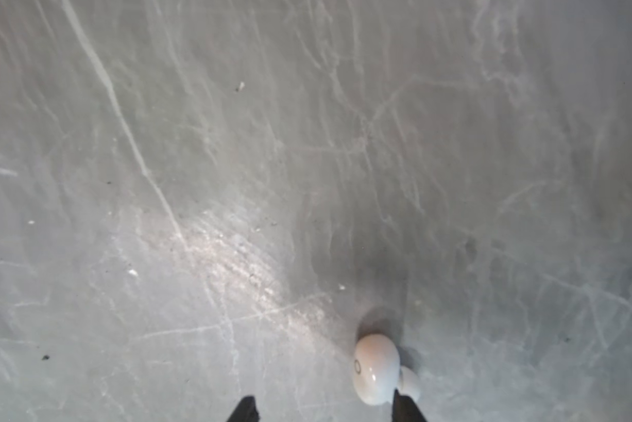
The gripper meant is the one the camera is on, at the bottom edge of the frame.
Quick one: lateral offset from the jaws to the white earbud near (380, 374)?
right: 0.016 m

